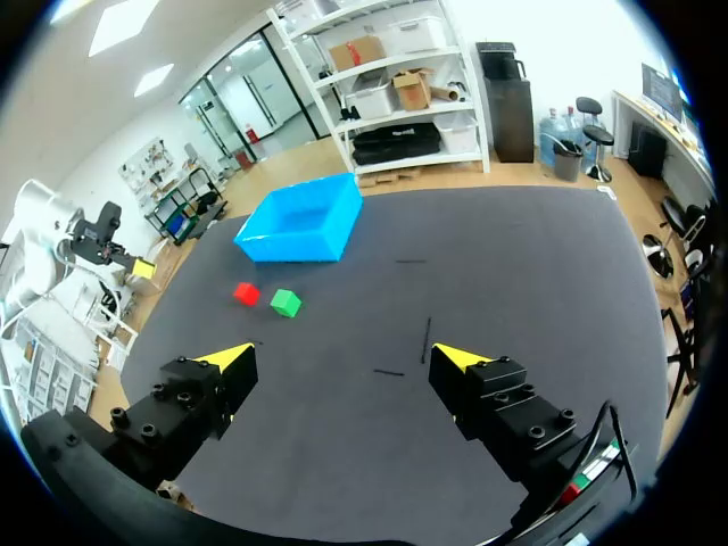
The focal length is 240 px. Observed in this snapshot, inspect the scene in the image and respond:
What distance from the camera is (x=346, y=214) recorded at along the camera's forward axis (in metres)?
0.416

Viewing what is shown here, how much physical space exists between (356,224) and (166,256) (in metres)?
3.590

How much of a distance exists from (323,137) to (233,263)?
11.163ft

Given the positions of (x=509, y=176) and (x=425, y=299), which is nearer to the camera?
(x=425, y=299)

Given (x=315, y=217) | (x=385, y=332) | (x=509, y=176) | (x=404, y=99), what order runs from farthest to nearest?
(x=509, y=176) > (x=404, y=99) > (x=315, y=217) > (x=385, y=332)

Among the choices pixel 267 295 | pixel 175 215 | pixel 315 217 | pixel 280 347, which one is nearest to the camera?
pixel 280 347

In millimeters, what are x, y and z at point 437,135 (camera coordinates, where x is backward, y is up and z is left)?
(-1566, 987, -656)

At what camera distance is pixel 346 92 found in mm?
1681

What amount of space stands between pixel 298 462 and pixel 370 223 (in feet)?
1.308

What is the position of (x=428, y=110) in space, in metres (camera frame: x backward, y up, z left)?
(-1.286, 1.012, -0.504)

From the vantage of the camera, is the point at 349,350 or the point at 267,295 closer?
the point at 349,350

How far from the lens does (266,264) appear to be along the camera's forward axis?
0.481 meters

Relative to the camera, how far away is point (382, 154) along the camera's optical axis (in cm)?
174.9

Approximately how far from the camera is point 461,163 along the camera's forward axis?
1678mm

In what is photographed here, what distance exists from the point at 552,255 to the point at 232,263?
2.108 feet

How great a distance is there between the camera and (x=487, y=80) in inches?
43.52

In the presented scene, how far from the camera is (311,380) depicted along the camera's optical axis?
28.0 cm

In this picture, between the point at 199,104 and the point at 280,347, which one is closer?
the point at 280,347

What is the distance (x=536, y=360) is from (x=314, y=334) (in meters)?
0.287

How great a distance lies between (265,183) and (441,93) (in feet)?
7.706

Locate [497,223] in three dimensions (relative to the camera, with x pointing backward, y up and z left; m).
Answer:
(-0.325, 0.066, -0.230)

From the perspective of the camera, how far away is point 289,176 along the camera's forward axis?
8.758 ft

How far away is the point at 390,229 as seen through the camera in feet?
1.341
